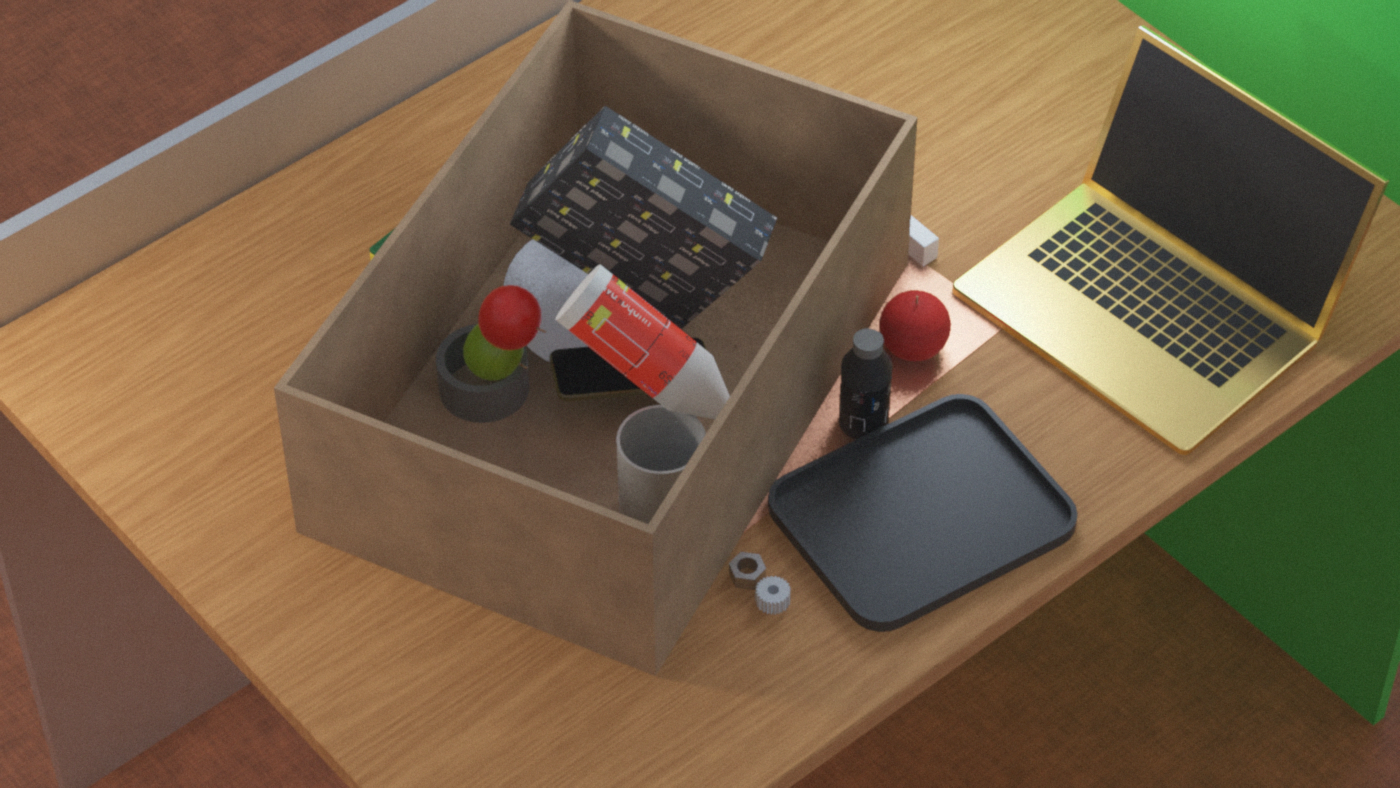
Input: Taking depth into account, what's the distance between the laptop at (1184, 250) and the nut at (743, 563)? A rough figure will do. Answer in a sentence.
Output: The estimated distance from the nut at (743, 563) to the laptop at (1184, 250) is 0.6 m.
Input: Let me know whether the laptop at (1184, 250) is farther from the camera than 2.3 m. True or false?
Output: true
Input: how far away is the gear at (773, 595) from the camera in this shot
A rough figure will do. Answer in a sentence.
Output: The gear at (773, 595) has a depth from the camera of 3.1 m.
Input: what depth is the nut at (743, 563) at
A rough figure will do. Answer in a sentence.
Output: Judging by eye, the nut at (743, 563) is 3.2 m from the camera.
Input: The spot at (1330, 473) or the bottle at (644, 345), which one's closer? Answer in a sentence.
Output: Measured from the camera, the closer of the bottle at (644, 345) and the spot at (1330, 473) is the bottle at (644, 345).
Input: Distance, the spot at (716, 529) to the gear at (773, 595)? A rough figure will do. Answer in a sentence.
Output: Taking depth into account, the spot at (716, 529) and the gear at (773, 595) are 0.1 m apart.
